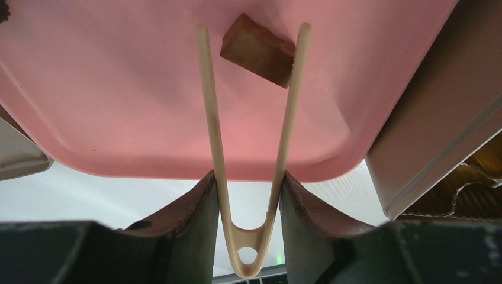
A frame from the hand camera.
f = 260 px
Q: Seen through the back of a slide of this image, which side holds the pink tray at (102,90), right or left?
A: right
Q: Compared with the left side of the image, does the right side show more or less of the pink tray at (102,90)?
A: less
